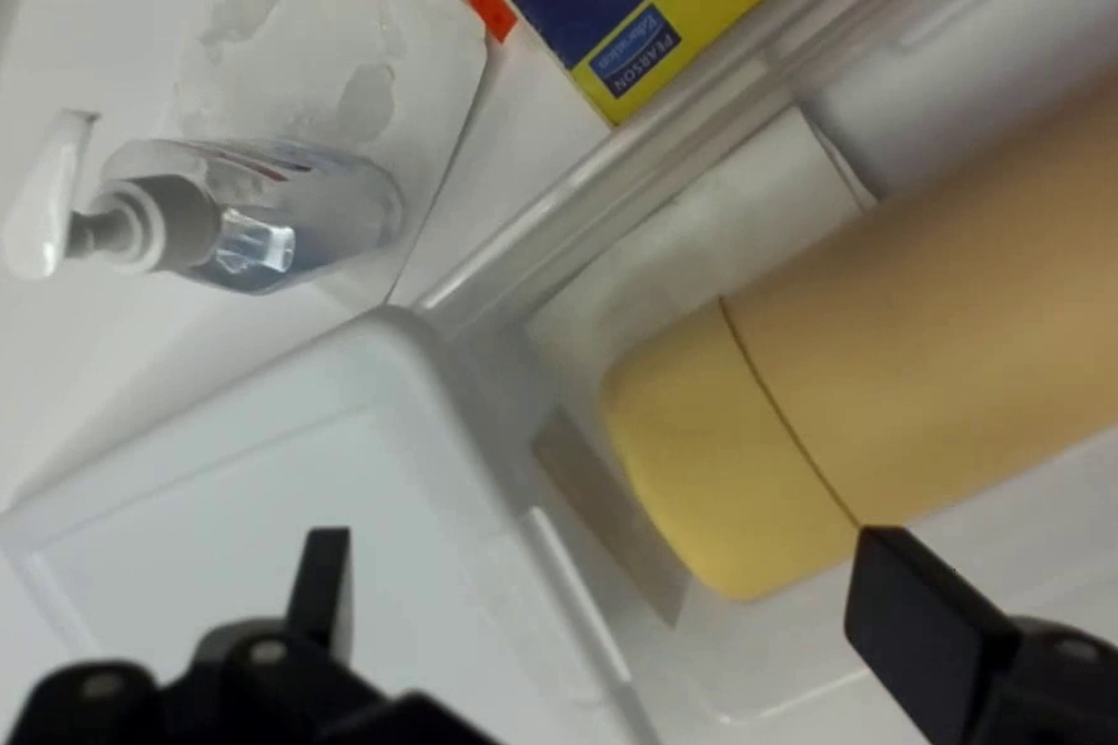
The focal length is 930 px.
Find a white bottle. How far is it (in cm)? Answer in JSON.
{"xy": [245, 216], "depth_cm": 28.1}
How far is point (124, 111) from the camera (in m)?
0.400
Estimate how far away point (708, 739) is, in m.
0.406
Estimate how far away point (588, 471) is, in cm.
38.1
